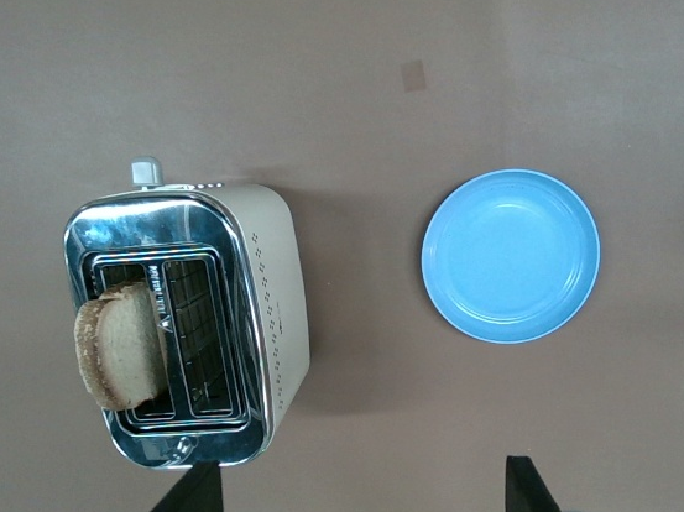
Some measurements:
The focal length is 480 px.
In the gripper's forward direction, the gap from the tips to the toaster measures 8.7 in.
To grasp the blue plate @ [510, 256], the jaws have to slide right.
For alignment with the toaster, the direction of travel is left.
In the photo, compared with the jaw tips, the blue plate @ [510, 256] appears higher.
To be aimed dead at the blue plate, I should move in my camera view up.
